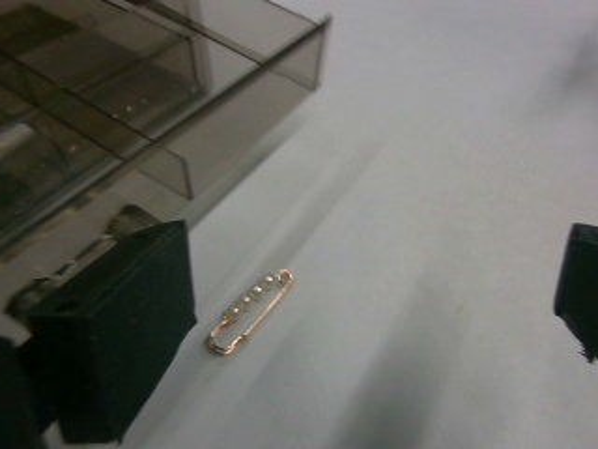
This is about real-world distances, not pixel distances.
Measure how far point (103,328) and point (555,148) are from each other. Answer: The estimated distance from point (555,148) to point (103,328) is 229 millimeters.
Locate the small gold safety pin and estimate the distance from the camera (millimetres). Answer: (251,311), 145 millimeters
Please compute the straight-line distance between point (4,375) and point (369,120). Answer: From point (4,375) to point (369,120) it is 189 millimeters.
